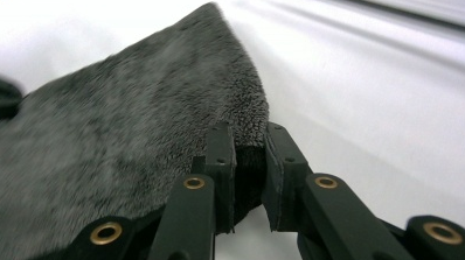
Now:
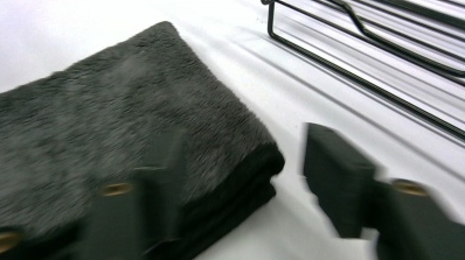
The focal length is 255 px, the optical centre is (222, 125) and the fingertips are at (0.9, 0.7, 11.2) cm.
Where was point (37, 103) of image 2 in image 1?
[94, 84]
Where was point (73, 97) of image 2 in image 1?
[121, 80]
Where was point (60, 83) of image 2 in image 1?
[113, 66]
